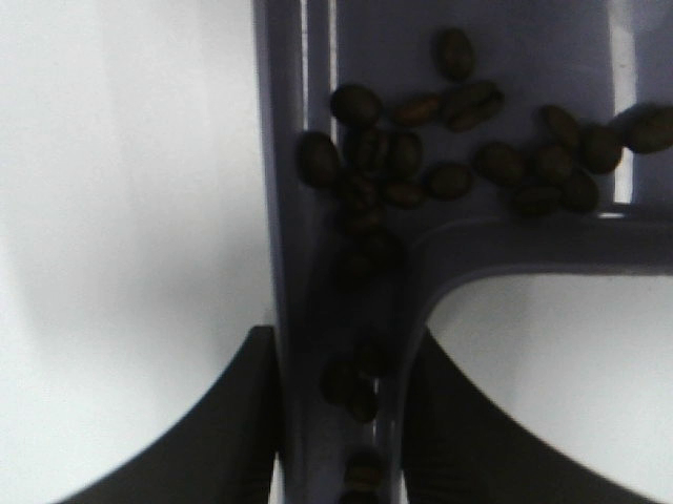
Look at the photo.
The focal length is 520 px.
Pixel (x=165, y=474) and the dustpan at pixel (x=526, y=42): which of them is farther from the lens? Tell me briefly.
the dustpan at pixel (x=526, y=42)
distance camera pixel (x=345, y=473)
Answer in mm. A rough figure will do. Tell me briefly.
Maybe 131 mm.
Estimate how far from the lens pixel (x=447, y=445) is. Answer in mm. A rough figure will do. Tell me briefly.
75 mm from the camera.
What depth would a depth sensor at the camera report for pixel (x=84, y=85)? Answer in mm. A rough figure will do. Tell me briefly.
Approximately 105 mm.
Which is the closer of the two, pixel (x=314, y=127) or pixel (x=213, y=434)? Answer in a sentence.
Pixel (x=213, y=434) is nearer the lens.
Estimate depth: pixel (x=421, y=223). Answer in mm. A rough figure will do. Answer in a sentence.
It's about 112 mm away.
How distant is pixel (x=345, y=473) from the dustpan at pixel (x=526, y=42)? Answer in mm. A rough figure will do. Tell me briefly.
Approximately 107 mm.
